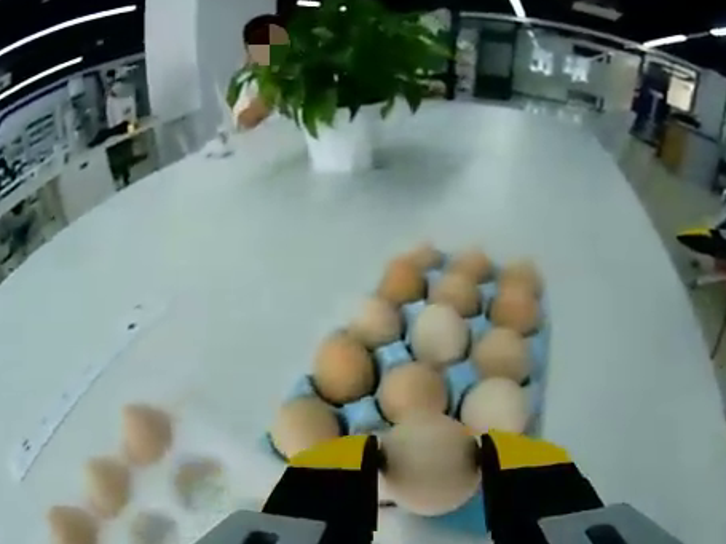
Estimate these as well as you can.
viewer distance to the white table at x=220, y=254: 41 centimetres.
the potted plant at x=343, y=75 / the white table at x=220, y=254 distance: 32 centimetres.
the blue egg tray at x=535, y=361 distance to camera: 21 centimetres.
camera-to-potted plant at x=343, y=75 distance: 47 centimetres.
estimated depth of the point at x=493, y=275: 28 centimetres.
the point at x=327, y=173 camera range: 63 centimetres.
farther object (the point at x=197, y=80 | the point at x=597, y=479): The point at x=197, y=80.
